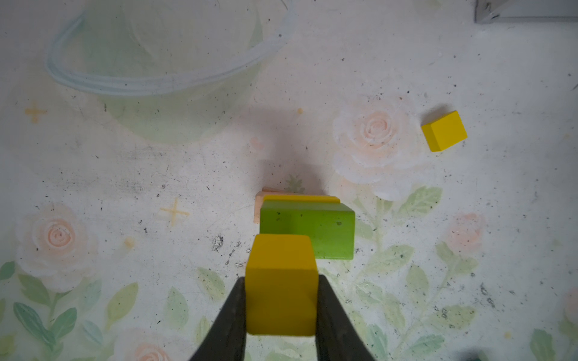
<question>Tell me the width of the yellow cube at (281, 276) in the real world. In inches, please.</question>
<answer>1.2 in.</answer>
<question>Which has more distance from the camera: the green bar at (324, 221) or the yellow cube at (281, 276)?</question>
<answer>The green bar.</answer>
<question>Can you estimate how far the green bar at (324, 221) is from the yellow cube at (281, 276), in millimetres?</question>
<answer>53 mm.</answer>
